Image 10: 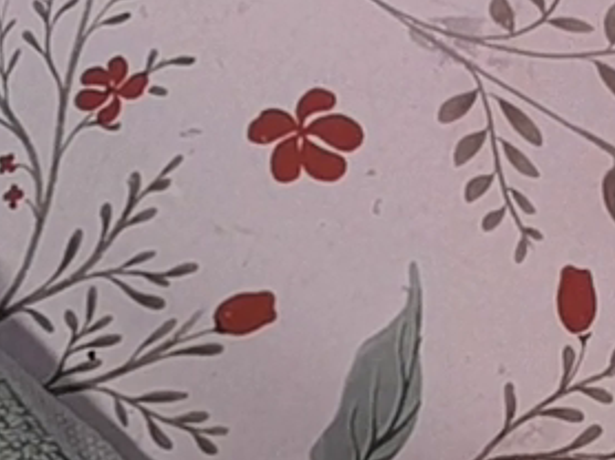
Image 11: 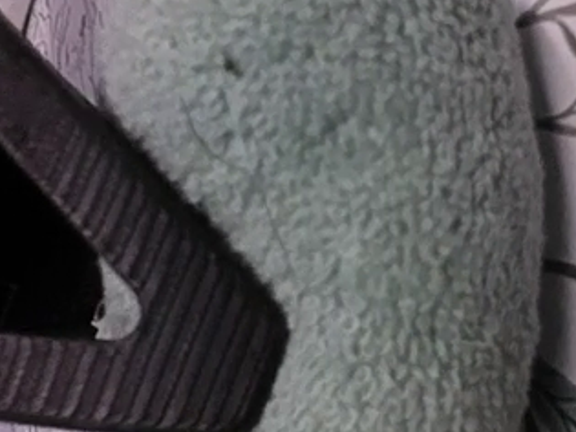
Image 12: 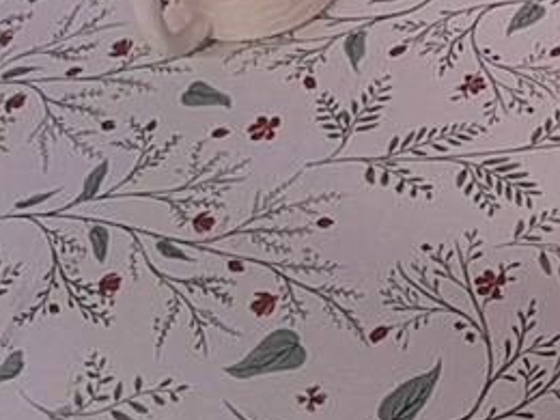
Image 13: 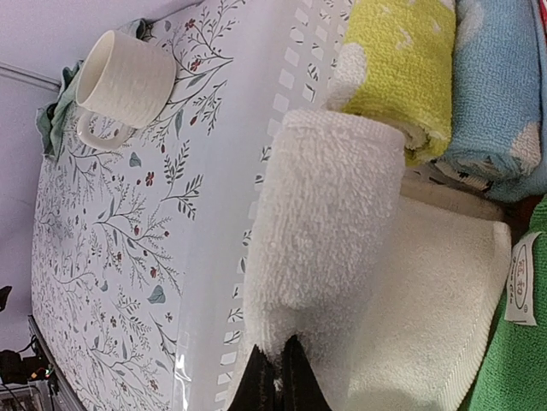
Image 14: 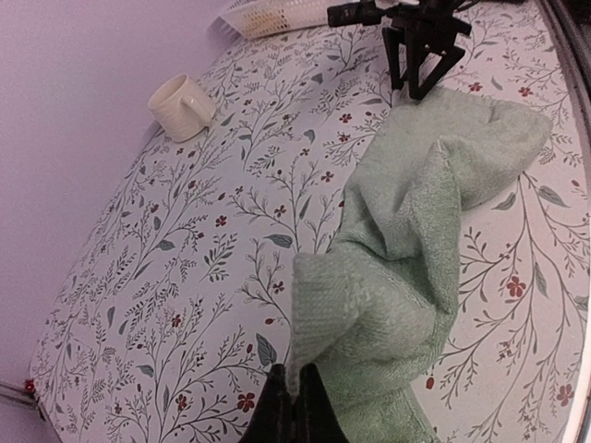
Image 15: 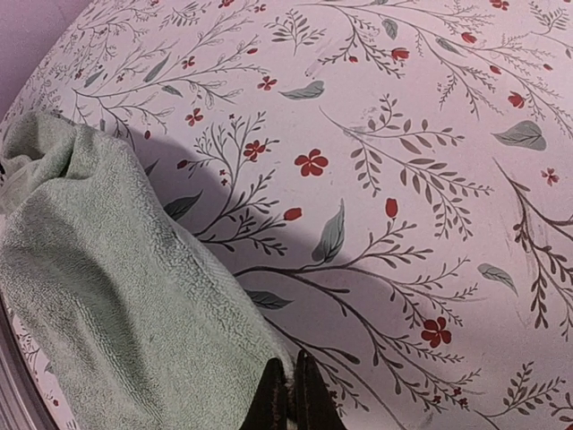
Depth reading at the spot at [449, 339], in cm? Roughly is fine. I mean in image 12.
28
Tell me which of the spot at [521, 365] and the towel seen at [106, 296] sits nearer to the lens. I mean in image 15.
spot at [521, 365]
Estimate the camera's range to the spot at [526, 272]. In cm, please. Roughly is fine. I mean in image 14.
19
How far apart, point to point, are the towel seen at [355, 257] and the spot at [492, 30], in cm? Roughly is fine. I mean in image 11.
3
